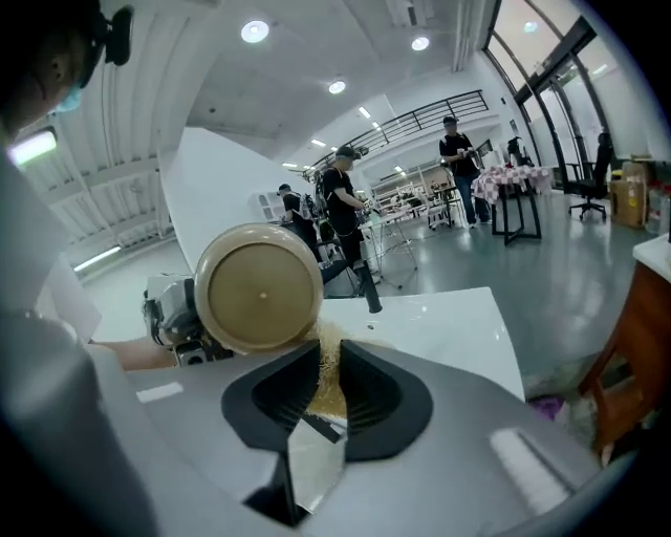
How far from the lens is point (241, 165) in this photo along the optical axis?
2.756 m

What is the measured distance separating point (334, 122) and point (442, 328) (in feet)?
25.521

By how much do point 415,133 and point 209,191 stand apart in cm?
594.2

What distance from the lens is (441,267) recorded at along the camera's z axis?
1519 millimetres

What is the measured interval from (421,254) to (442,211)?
1.525 metres

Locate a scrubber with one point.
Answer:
(327, 383)

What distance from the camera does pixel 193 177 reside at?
1.940 metres

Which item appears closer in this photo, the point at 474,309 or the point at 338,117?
the point at 474,309

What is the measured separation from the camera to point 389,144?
14.901 ft

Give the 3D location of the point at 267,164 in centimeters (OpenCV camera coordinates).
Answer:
(-152.2, -233.7, 330.5)

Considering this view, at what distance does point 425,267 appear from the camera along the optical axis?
66.59 inches

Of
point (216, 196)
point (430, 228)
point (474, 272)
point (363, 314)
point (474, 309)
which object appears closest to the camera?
point (474, 309)

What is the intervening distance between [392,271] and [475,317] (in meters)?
1.739

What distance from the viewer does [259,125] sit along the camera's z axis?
4698 millimetres

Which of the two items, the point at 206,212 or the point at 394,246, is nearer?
the point at 206,212

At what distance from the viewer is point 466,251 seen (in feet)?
5.235

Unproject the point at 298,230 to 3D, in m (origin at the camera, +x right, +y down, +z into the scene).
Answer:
(-0.379, -0.361, 1.764)

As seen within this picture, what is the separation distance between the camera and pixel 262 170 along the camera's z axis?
124.49 inches
